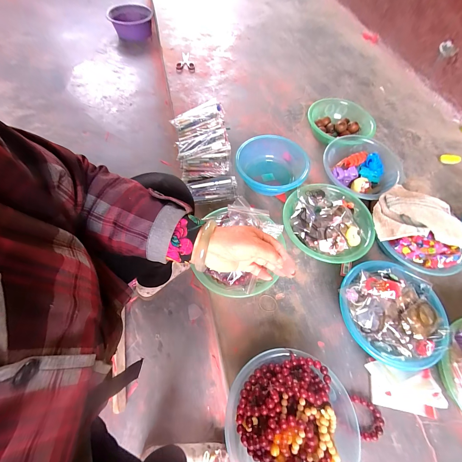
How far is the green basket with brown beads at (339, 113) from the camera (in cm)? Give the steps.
Edge pixels: (308, 122), (375, 122)
True span ~ 25.1 cm
Span in pixels = 375 - 308 = 67 px
Focal length ~ 230 px
Depth = focal length * true span / span in pixels = 230 * 25.1 / 67 = 86.2 cm
